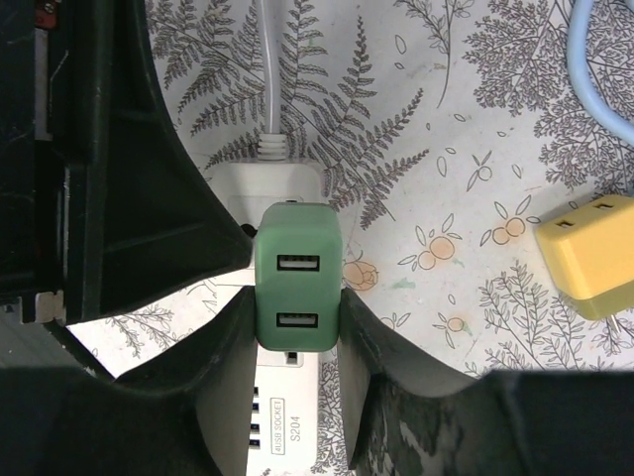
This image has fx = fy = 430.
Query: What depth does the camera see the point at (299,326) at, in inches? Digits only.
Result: 5.1
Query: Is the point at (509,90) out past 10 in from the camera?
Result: Nope.
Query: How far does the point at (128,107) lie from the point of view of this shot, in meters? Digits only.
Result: 0.119
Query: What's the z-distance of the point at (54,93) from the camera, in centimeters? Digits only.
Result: 11.0
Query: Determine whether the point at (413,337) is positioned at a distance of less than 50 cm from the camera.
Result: Yep.
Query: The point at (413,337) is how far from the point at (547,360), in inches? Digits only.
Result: 2.8
